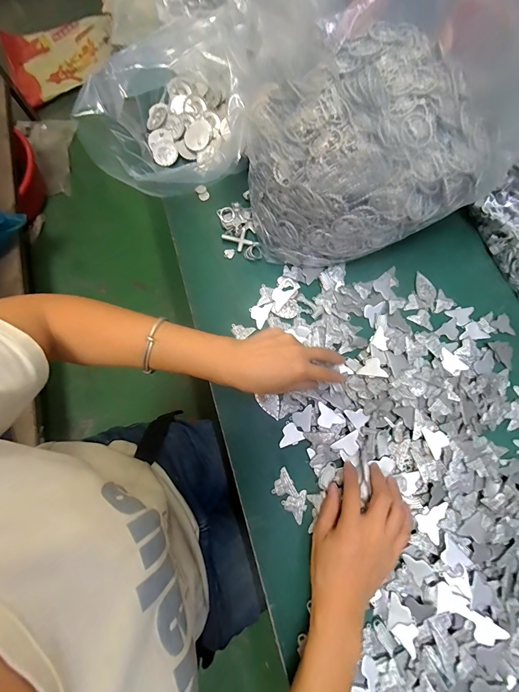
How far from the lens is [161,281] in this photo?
124.7 cm

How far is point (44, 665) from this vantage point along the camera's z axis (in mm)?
158

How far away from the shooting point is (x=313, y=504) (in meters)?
0.368

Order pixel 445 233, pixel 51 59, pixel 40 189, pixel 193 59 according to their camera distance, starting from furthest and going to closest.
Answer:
1. pixel 51 59
2. pixel 40 189
3. pixel 445 233
4. pixel 193 59

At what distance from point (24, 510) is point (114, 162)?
0.434 m

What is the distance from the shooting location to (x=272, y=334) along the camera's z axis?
1.179ft

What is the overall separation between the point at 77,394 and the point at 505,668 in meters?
1.224

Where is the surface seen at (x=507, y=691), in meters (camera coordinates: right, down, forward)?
(0.244, 0.340, 0.321)

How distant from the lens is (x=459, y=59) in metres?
0.537

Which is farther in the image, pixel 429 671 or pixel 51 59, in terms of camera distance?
pixel 51 59

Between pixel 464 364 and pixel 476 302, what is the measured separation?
92 millimetres

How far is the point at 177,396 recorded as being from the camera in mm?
1209

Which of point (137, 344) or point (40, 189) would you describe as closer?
point (137, 344)

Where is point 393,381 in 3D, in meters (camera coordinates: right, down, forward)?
(0.163, 0.044, 0.395)

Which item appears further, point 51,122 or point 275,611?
point 51,122

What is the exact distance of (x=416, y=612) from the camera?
338 mm

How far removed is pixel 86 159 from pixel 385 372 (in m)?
1.348

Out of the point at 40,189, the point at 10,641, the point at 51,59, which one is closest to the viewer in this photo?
the point at 10,641

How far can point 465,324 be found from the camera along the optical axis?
0.429m

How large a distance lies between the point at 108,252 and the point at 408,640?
1.319 m

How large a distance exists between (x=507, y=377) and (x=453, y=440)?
4.80 inches

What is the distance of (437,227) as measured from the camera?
46.4 cm

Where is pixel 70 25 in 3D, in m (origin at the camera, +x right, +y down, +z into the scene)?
(-0.791, -1.339, 1.361)
